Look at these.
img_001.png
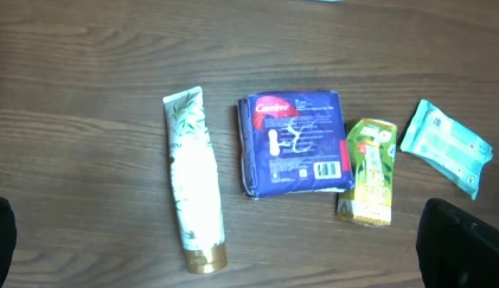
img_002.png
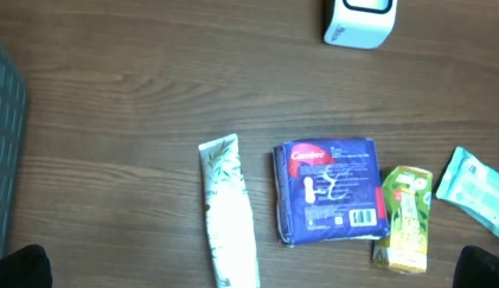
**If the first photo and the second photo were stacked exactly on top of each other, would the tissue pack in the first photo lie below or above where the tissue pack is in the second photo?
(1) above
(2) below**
1

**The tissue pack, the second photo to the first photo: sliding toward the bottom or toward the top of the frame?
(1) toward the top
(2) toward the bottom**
1

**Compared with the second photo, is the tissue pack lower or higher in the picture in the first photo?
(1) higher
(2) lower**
1

